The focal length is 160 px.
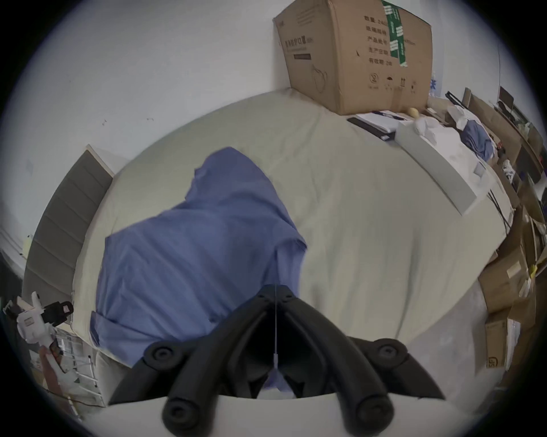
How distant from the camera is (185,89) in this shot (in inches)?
26.21

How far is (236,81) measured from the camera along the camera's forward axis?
28.28 inches

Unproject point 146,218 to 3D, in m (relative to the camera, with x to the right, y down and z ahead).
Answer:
(-0.364, -0.002, 0.375)

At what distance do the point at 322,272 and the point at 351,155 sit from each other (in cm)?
27.3

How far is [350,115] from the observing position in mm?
447

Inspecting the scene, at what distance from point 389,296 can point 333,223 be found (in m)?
0.14

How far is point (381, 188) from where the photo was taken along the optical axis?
0.26 meters

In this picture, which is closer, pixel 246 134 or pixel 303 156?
pixel 303 156

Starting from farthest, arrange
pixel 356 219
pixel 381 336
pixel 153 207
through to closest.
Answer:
pixel 153 207 → pixel 356 219 → pixel 381 336

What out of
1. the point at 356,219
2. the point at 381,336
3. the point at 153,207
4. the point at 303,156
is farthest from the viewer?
the point at 153,207

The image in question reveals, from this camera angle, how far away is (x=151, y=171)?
54.5cm

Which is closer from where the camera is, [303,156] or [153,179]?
[303,156]

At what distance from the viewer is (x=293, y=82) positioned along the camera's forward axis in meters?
0.73

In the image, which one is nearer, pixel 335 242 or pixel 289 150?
pixel 335 242

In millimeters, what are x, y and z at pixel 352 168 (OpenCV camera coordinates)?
(168, -107, 306)

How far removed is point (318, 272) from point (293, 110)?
582mm

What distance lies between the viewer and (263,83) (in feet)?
2.51

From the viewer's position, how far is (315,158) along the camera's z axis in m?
0.34

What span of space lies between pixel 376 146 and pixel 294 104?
0.42 metres

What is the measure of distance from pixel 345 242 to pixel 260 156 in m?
0.29

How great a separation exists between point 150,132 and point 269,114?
0.86 metres

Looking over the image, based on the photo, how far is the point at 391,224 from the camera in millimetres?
223

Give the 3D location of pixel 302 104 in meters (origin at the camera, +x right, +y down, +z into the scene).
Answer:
(0.121, -0.474, 0.559)
